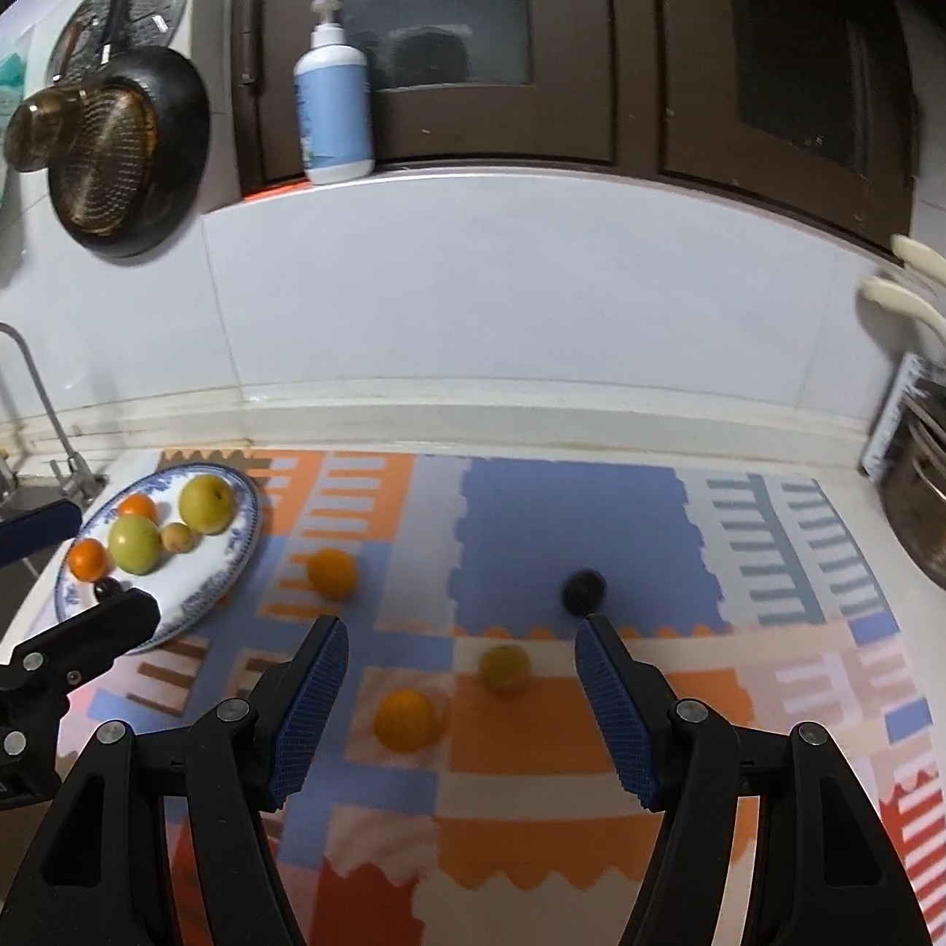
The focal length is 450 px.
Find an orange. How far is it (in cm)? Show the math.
Location: (333, 573)
Edge pixels: (331, 548), (331, 601)
Size in pixels = 601 − 548 = 53 px
True size ≈ 3.5 cm
Distance from the camera = focal length × true size / size in pixels = 450 × 3.5 / 53 = 29.7 cm
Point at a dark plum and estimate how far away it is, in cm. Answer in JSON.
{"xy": [584, 591], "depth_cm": 26.4}
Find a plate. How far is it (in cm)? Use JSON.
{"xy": [241, 543], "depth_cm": 31.1}
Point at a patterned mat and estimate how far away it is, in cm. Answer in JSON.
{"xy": [572, 525], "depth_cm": 33.6}
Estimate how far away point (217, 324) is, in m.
0.367
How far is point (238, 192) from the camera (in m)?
0.327
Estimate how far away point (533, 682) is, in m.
0.240
